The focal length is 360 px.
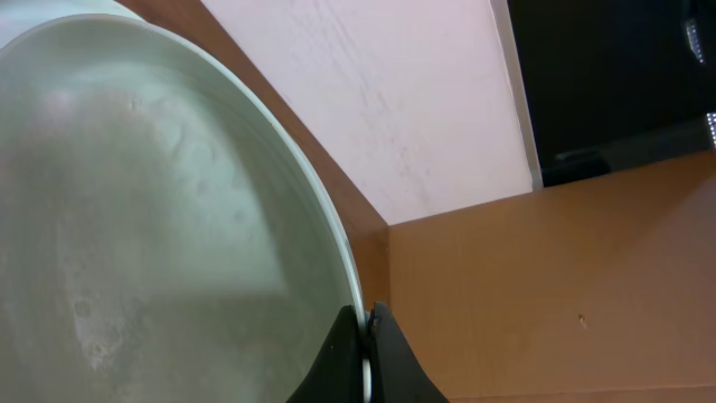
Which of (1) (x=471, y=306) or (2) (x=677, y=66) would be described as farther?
(1) (x=471, y=306)

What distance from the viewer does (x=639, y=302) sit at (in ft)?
2.05

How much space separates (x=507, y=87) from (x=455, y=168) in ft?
0.68

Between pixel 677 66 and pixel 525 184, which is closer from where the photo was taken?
pixel 677 66

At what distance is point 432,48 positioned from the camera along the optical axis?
56.1 cm

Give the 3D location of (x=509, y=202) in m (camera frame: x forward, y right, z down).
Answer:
(0.837, 0.358, 0.005)

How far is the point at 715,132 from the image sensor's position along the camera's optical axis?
68.2cm

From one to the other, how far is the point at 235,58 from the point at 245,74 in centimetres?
2.6

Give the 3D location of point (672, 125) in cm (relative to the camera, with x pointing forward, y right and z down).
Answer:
(67.2, 59.5, -13.9)

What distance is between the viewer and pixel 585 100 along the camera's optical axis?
634 millimetres

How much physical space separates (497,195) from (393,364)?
33.48 inches

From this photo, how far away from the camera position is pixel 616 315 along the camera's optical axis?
2.066 ft

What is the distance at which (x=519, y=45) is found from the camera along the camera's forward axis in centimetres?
55.6

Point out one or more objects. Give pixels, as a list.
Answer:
- held mint plate (135,224)

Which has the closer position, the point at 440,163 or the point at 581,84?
the point at 581,84

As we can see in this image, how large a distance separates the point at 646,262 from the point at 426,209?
0.44 meters

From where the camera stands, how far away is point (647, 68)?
58.1cm

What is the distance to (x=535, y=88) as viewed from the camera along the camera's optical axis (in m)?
0.62
